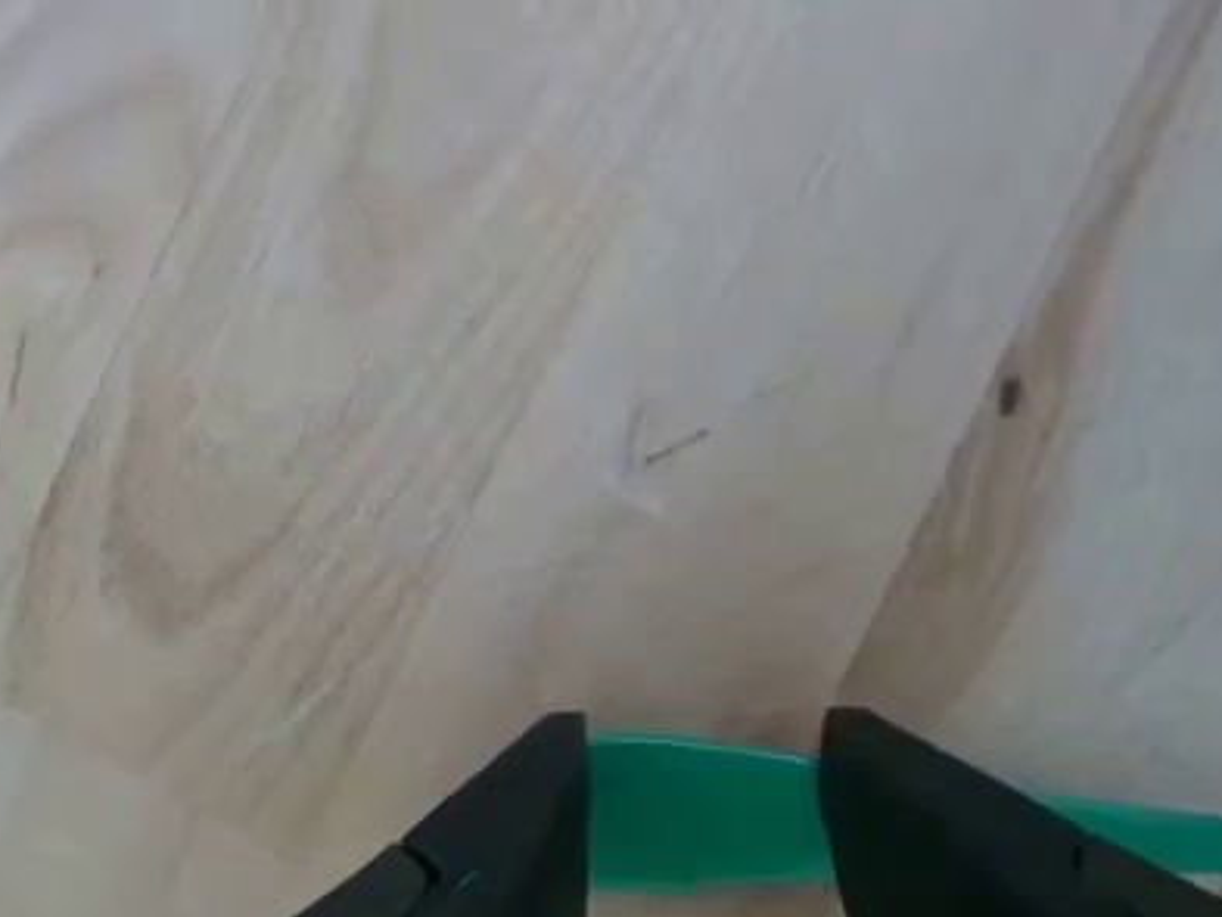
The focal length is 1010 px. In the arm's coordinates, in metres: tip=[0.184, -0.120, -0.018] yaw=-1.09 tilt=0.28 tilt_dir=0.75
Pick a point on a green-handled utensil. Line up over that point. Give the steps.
Green-handled utensil: pixel (691, 815)
Going straight down, the gripper lands at: (698, 745)
Gap right in the image ≈ -0.001 m
Gap up in the image ≈ -0.005 m
Image right, in the arm's axes = (cos(yaw), sin(yaw)) = (cos(-1.09), sin(-1.09)) = (0.462, -0.887)
Image up, in the arm's axes = (-sin(yaw), cos(yaw)) = (0.887, 0.462)
Move = gap right * image right + gap up * image up = -0.001 * (0.462, -0.887) + (-0.005) * (0.887, 0.462) = (-0.005, -0.001) m
Goal = tip + move = (0.184, -0.120) + (-0.005, -0.001) = (0.179, -0.121) m
Length of the move = sqrt((-0.005)^2 + (-0.001)^2) = 0.005 m
Lined up to begin with (within 0.02 m)? 0.005 < 0.02, so yes
